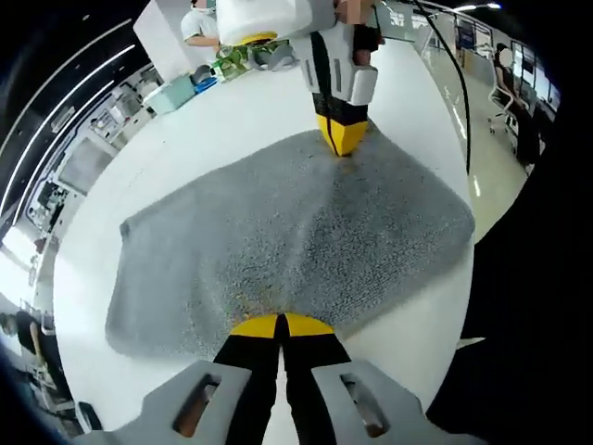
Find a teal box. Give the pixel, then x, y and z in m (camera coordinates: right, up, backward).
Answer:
(171, 93), at (-0.472, 0.538, -0.554)

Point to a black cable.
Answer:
(465, 93)

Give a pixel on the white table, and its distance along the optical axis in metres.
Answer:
[232,131], 0.297 metres

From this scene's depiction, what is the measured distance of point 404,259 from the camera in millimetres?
117

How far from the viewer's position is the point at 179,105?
24.12 inches

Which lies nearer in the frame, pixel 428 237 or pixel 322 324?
pixel 322 324

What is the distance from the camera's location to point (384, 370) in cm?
9.0

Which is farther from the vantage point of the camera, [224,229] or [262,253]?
[224,229]

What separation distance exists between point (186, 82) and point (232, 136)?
2.121 ft

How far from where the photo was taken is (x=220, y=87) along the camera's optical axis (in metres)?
0.560

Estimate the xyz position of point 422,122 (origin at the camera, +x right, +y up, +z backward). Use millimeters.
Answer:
(188, 144, -198)

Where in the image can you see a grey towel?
[296, 241]

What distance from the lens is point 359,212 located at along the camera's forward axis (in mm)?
144

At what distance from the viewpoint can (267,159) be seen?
210mm

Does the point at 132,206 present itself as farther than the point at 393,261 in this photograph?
Yes

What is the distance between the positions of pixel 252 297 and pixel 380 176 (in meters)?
0.144

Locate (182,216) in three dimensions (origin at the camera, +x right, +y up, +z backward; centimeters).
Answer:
(-12.0, 1.1, -19.9)

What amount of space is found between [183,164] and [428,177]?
0.342 m

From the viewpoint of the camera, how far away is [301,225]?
0.149 meters

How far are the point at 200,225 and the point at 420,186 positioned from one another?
207 millimetres

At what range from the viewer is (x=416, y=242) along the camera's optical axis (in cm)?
11.9
